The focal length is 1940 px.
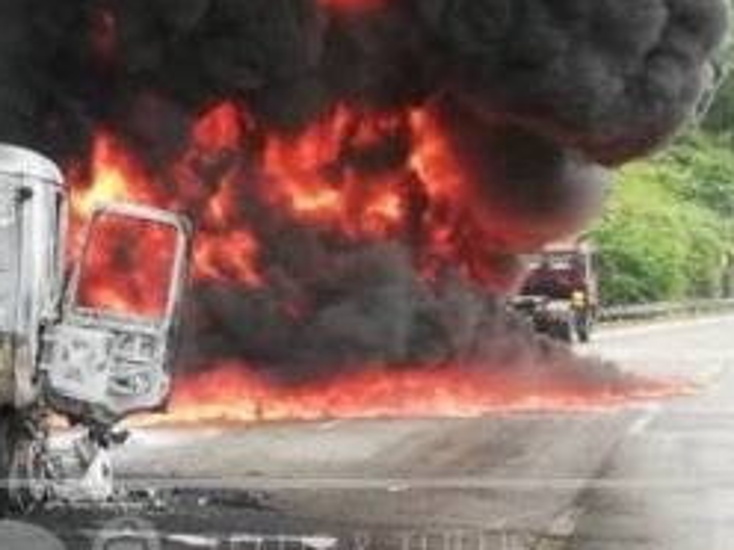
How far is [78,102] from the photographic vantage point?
76.0 feet

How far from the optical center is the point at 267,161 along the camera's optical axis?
24.9m

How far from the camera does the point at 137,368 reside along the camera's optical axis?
35.3 feet

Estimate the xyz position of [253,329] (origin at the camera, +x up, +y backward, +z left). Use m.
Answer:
(-0.64, -22.62, 1.33)

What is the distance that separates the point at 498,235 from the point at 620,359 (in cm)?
405

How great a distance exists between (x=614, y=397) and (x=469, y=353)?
2502 millimetres

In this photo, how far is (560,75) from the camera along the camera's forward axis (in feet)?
83.9

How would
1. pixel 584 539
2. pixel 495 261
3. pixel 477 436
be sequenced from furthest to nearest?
1. pixel 495 261
2. pixel 477 436
3. pixel 584 539

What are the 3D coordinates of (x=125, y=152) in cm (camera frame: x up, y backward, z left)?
(146, -2297, 287)

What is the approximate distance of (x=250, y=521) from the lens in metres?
10.7

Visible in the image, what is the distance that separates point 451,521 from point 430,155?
55.7 feet

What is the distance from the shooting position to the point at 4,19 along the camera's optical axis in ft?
76.3

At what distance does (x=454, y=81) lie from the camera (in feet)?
85.5

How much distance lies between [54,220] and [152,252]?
4682 mm

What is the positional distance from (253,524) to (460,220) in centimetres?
1760

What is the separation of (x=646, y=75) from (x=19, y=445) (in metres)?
18.1

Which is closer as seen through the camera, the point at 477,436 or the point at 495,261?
the point at 477,436

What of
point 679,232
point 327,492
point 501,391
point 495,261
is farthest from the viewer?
point 679,232

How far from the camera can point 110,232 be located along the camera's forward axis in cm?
1550

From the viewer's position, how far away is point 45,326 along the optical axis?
10.4 m

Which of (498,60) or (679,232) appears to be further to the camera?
(679,232)

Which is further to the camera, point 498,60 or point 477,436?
point 498,60

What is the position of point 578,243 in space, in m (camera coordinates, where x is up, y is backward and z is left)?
(0.59, -37.13, -4.01)
